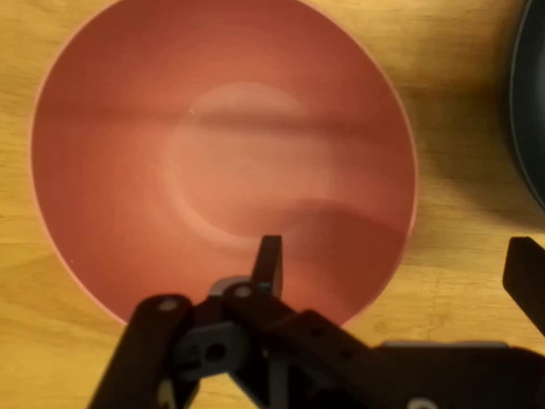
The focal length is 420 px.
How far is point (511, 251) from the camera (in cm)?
15.7
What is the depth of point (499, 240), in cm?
24.7
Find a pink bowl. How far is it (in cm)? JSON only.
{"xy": [221, 137], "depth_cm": 23.5}
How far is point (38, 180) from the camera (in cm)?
18.5
